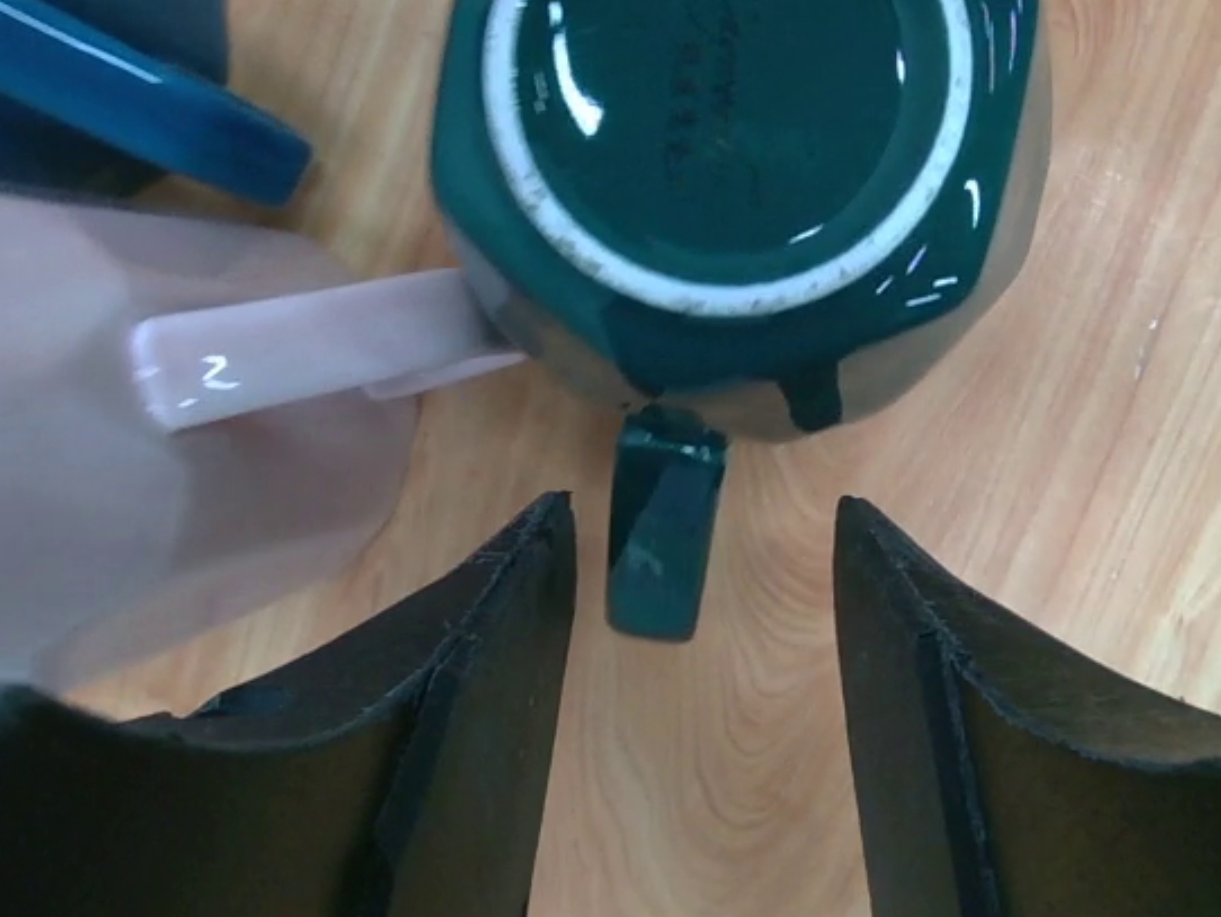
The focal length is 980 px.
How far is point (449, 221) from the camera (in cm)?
10.1
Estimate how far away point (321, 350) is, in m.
0.139
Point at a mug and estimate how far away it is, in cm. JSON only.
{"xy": [79, 406], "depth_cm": 11.7}
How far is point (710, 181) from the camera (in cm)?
9.4
